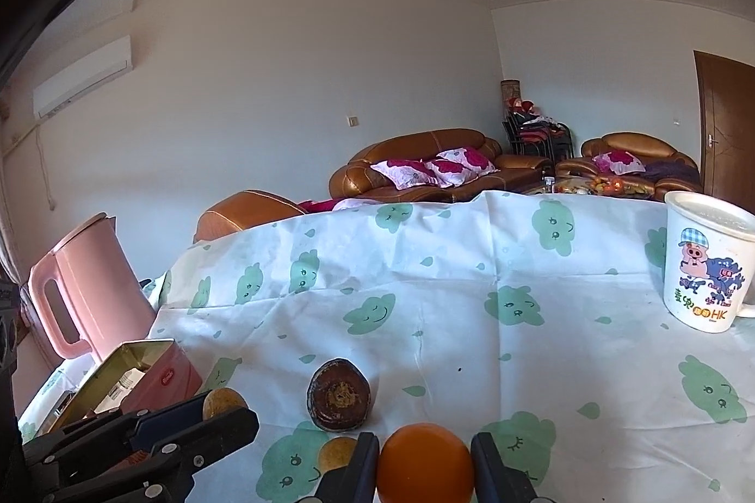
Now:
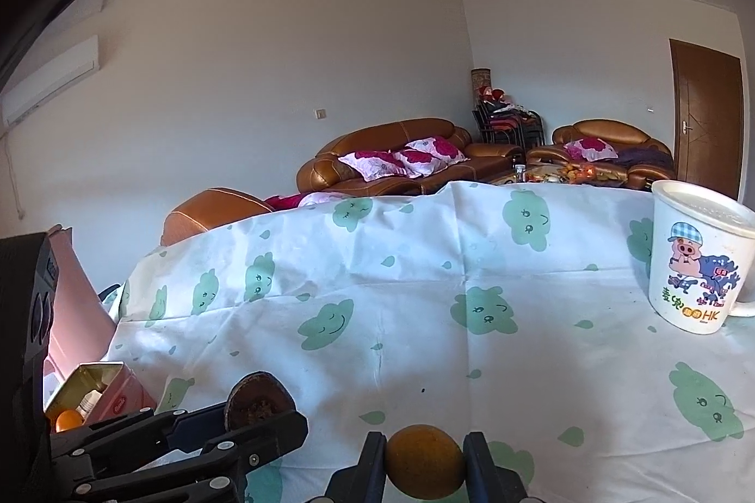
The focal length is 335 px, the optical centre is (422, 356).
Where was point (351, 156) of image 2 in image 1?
[383, 164]
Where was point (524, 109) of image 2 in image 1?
[553, 121]
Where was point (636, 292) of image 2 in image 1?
[652, 294]
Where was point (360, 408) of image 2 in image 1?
[403, 383]
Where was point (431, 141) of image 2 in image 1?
[461, 151]
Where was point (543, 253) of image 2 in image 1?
[568, 258]
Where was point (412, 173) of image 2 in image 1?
[443, 183]
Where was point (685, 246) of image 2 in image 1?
[693, 249]
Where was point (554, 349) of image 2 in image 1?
[576, 339]
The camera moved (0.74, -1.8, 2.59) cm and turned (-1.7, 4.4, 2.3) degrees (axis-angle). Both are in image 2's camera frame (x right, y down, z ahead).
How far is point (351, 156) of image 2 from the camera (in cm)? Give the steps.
Match in image 1: (383, 164)
Lens distortion: too large to triangulate
Depth ≈ 217.2 cm
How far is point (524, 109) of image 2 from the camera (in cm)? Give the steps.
Match in image 1: (553, 121)
Lens distortion: too large to triangulate
Depth ≈ 311.5 cm
